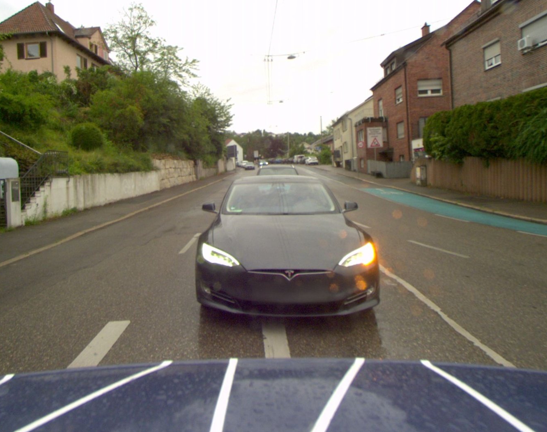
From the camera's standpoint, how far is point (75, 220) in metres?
12.6

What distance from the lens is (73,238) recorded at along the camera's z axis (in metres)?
9.52

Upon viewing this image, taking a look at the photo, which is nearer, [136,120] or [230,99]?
[136,120]

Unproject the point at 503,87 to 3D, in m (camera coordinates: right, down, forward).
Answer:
(10.83, -6.27, 18.52)

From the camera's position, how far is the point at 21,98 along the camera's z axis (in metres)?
13.3

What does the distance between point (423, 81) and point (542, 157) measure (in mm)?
17682

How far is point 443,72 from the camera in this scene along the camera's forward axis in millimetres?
28210

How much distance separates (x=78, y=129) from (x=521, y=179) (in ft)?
61.8

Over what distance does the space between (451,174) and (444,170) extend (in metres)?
0.78

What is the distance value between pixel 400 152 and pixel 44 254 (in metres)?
29.1

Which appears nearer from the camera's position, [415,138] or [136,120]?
[136,120]

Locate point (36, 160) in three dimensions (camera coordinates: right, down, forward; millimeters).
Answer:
(-8810, -2046, 12816)

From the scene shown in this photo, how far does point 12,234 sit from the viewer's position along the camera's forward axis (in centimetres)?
987

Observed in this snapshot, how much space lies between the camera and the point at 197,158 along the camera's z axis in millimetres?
38821

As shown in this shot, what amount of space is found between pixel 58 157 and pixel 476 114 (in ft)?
54.5

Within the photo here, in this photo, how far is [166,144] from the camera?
28.5 metres

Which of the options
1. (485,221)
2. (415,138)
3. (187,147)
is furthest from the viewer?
(187,147)

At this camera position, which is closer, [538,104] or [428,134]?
[538,104]

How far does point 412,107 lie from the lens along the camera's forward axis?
2853 cm

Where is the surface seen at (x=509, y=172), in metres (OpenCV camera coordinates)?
(8.81, -1.77, 15.13)

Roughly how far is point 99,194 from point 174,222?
5602 millimetres

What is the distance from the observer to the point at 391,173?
2920 cm

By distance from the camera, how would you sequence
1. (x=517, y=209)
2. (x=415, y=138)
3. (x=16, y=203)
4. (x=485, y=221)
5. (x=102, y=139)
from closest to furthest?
(x=16, y=203) < (x=485, y=221) < (x=517, y=209) < (x=102, y=139) < (x=415, y=138)
